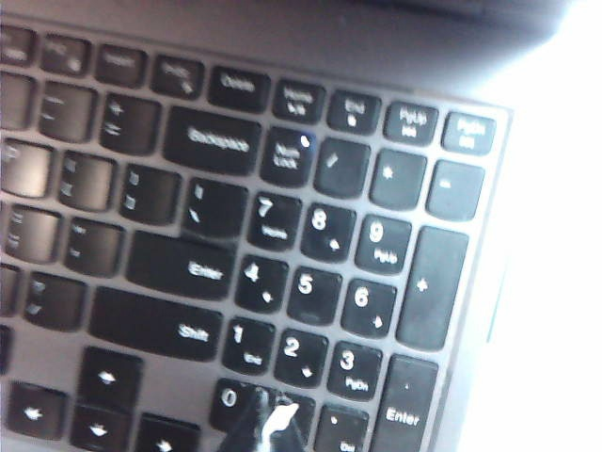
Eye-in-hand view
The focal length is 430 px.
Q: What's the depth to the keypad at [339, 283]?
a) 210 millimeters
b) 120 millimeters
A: b
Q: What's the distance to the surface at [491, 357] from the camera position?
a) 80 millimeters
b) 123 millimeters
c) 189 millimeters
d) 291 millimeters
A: b
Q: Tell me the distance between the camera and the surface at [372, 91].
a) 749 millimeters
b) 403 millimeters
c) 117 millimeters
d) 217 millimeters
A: c
